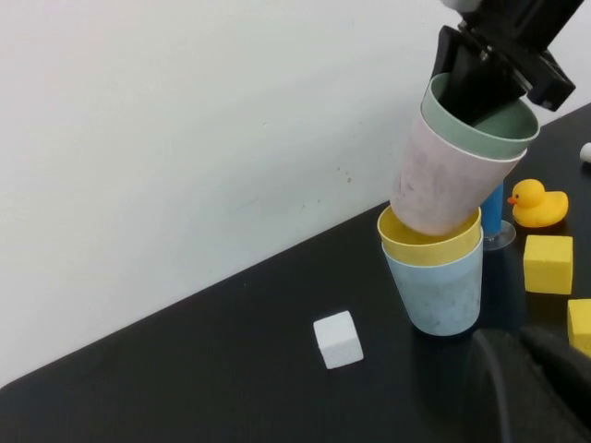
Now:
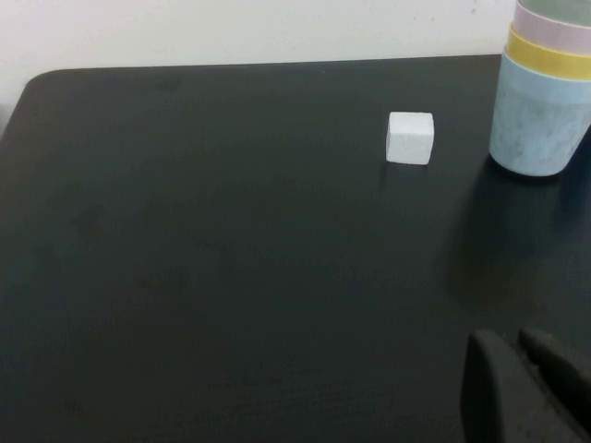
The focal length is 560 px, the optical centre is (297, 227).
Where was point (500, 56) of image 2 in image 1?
[387, 204]
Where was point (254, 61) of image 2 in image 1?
[177, 297]
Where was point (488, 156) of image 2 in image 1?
[412, 326]
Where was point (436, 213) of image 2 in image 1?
[389, 419]
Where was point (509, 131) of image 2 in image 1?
[419, 308]
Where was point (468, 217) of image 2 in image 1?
[418, 411]
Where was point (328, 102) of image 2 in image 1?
[257, 320]
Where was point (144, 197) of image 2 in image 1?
out of view
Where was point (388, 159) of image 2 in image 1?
[328, 367]
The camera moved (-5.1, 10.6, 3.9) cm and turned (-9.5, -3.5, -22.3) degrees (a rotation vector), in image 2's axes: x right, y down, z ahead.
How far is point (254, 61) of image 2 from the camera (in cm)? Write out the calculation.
Same point in image 1: (177, 297)
Lens distortion: small
With the camera's turn undone = (177, 297) rotated by (9.5, 3.5, 22.3) degrees = (212, 162)
Disparity in y = 162 - 61 = 101 px
Pixels from centre = 162 - 227 = -65 px
Depth = (focal length * move down - pixels from centre * move ahead) / disparity = (560 * 10.6 - (-65) * 3.9) / 101 = (5936 - (-253.5)) / 101 = 6189.5 / 101 = 61.3 cm
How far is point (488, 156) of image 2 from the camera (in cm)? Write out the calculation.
Same point in image 1: (412, 326)
Lens distortion: small
With the camera's turn undone = (412, 326) rotated by (9.5, 3.5, 22.3) degrees = (416, 277)
Disparity in y = 277 - 156 = 121 px
Pixels from centre = 277 - 227 = 50 px
Depth = (focal length * move down - pixels from centre * move ahead) / disparity = (560 * 10.6 - 50 * 3.9) / 121 = (5936 - 195) / 121 = 5741 / 121 = 47.4 cm
